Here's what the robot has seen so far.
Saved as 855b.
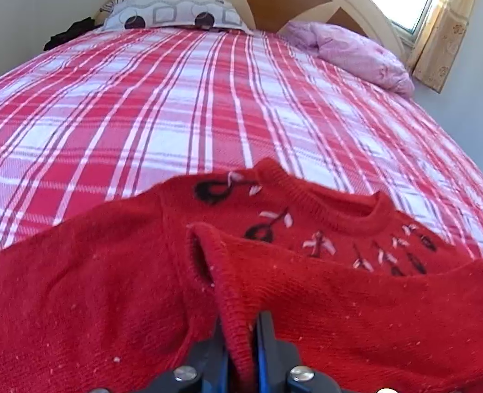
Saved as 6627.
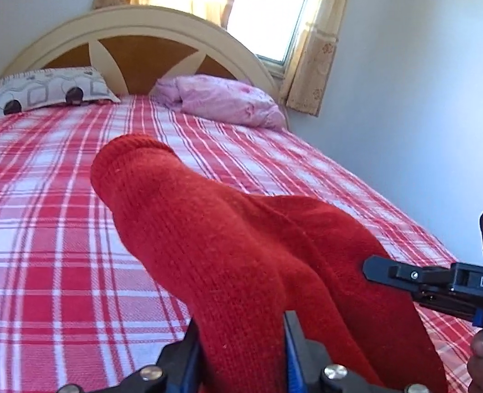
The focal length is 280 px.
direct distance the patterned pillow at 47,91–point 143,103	0.45 metres
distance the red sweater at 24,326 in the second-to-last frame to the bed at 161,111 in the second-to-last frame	0.29 metres
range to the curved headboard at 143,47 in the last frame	1.33 metres
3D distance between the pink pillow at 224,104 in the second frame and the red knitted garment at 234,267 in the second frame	1.16 metres
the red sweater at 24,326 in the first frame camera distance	0.12 metres
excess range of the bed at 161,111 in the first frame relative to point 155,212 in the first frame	0.14 metres
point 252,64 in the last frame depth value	1.58 metres
